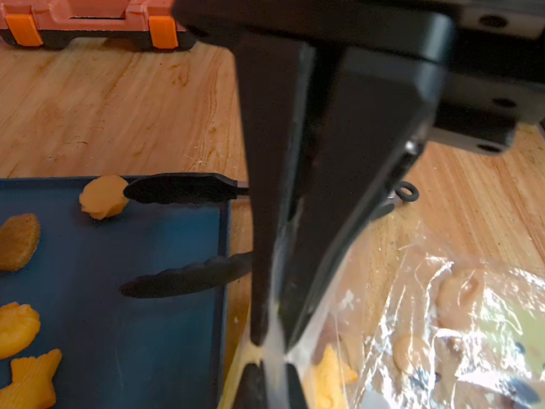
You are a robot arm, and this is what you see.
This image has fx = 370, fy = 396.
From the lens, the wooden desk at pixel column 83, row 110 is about 43.4 centimeters away.
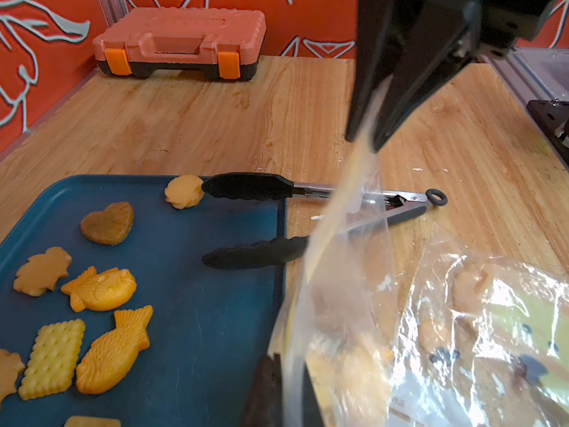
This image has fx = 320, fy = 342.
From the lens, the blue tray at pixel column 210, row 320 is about 27.1 centimeters away.
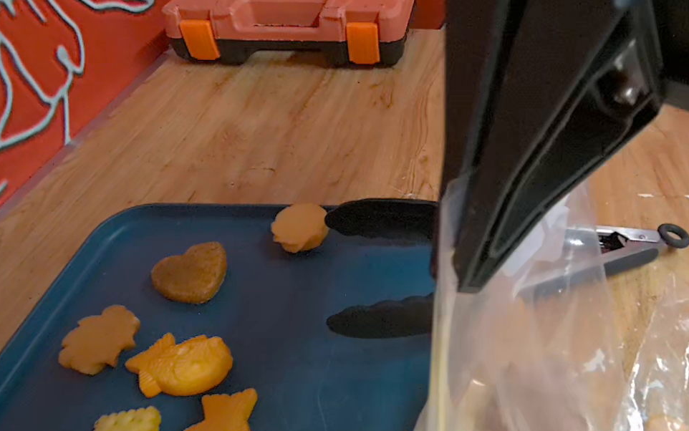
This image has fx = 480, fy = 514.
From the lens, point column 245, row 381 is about 29.5 centimeters away.
